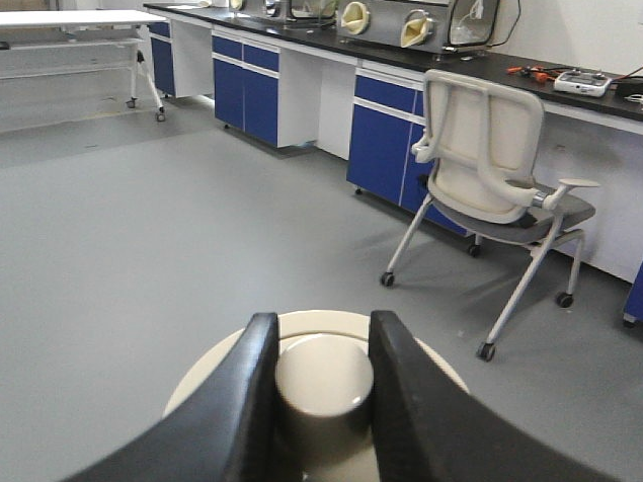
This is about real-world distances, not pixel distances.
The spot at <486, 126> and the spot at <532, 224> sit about 0.36 meters from each other.
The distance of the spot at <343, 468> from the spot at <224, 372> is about 0.04 meters.
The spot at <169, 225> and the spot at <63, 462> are 1.27 meters apart.
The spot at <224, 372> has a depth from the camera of 0.09 meters.
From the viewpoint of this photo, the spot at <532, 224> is 1.56 meters away.
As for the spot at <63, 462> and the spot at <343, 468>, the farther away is the spot at <63, 462>.
